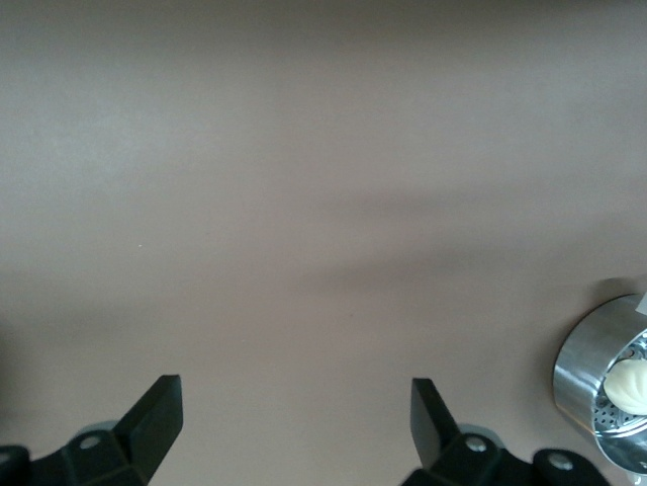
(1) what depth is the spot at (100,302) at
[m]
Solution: 0.48m
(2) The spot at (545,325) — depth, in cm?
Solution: 56cm
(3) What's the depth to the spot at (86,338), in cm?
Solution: 49cm
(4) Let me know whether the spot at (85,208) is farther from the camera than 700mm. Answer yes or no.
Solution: no
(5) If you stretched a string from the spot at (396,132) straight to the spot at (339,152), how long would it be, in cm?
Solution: 8cm
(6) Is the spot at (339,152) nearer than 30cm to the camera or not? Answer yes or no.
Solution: no
